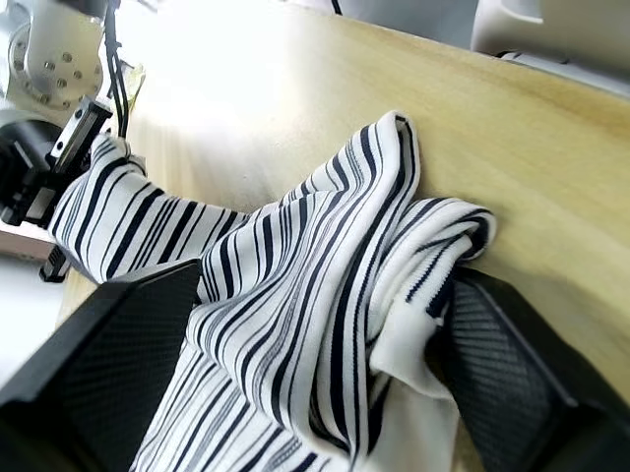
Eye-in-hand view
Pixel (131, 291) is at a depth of 6.5 centimetres.
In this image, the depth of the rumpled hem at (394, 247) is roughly 8.6 centimetres.
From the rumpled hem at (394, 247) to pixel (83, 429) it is 7.9 centimetres.
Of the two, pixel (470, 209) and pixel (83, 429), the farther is pixel (470, 209).
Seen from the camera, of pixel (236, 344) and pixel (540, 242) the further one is pixel (236, 344).
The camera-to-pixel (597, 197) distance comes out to 6.9 centimetres.
